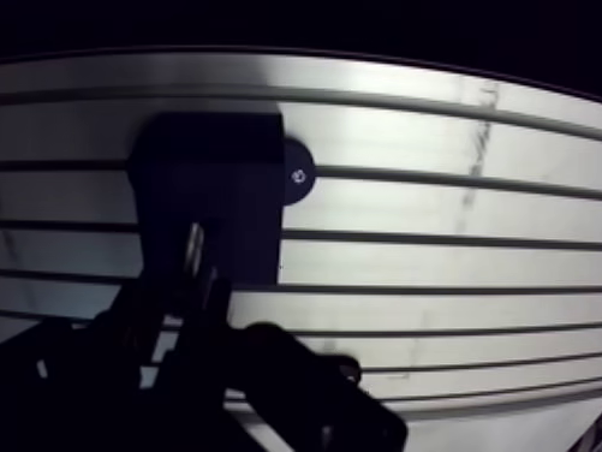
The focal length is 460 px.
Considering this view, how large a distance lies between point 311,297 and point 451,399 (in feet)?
0.74

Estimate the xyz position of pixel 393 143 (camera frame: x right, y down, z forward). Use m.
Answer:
(0.059, -0.052, 0.286)

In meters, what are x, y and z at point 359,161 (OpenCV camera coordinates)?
(0.038, -0.041, 0.291)

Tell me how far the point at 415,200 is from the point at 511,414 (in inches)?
12.83

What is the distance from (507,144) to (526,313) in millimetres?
178

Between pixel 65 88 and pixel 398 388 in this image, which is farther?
pixel 398 388

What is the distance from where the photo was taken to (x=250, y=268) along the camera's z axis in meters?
0.24

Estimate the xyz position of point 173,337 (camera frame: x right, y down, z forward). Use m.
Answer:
(-0.105, 0.092, 0.365)

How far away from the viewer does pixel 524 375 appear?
1.452 ft

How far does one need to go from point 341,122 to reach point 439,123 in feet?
0.21

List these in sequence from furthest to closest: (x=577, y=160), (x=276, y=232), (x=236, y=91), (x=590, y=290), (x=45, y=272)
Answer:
1. (x=590, y=290)
2. (x=45, y=272)
3. (x=577, y=160)
4. (x=236, y=91)
5. (x=276, y=232)

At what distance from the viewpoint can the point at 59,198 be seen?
0.957 ft

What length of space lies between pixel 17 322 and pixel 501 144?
16.81 inches

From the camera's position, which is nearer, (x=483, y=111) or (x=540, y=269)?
(x=483, y=111)

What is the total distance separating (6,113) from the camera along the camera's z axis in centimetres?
25.2

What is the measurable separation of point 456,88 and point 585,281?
24.1cm

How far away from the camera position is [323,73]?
25.9 centimetres

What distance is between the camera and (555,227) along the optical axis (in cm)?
33.2

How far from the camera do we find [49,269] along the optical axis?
32.5cm

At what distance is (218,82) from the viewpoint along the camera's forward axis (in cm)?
25.7

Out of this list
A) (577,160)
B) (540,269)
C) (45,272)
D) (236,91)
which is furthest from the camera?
(540,269)

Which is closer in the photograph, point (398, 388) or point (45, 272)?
point (45, 272)

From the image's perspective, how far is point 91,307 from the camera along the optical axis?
0.35m
